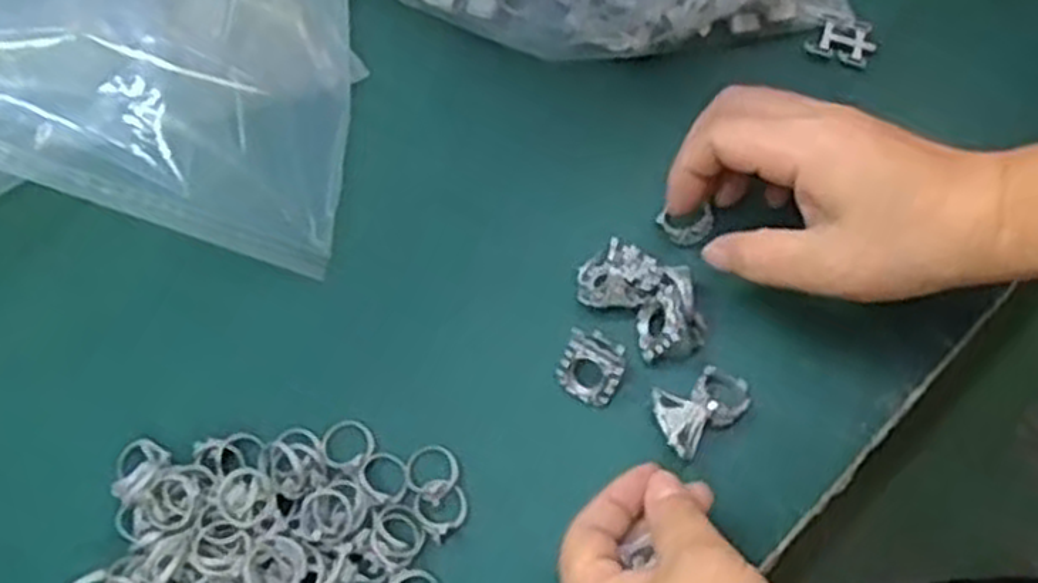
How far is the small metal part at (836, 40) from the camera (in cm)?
45.9
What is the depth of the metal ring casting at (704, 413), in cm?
41.6
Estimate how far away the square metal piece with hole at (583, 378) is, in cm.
41.8
